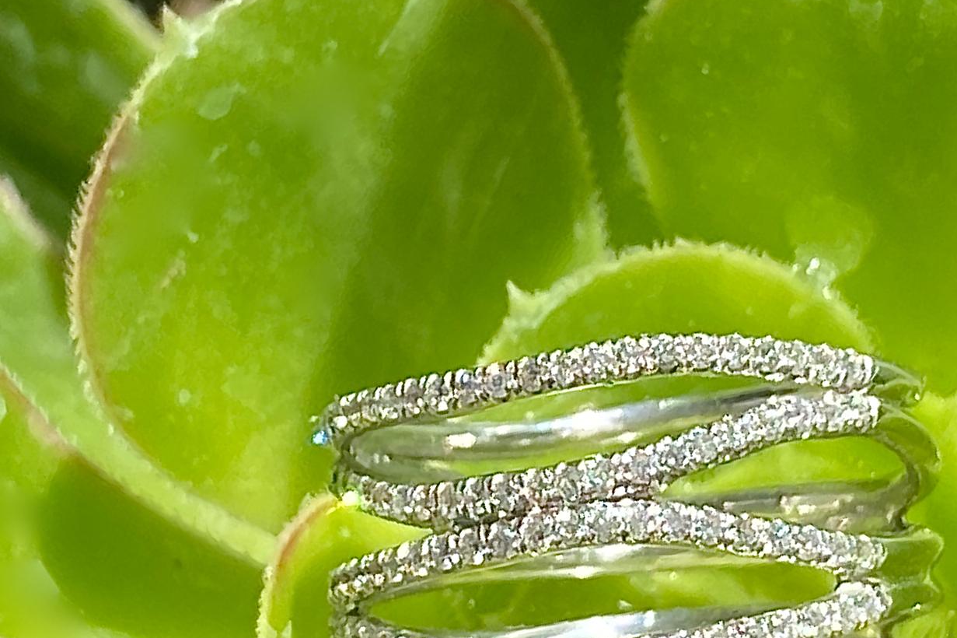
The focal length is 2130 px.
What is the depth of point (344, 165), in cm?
7.5
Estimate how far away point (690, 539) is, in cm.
7.0
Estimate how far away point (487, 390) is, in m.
0.070
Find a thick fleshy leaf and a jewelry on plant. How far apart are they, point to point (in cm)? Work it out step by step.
Thick fleshy leaf: at (320, 211), depth ≈ 7.5 cm
Jewelry on plant: at (635, 530), depth ≈ 7.0 cm
Offset in the image plane ≈ 1.6 cm
Depth offset = 7.5 - 7.0 = 0.5 cm
Distance = √(offset in the image plane² + depth offset²) = √(1.6² + 0.5²) = 1.7 cm
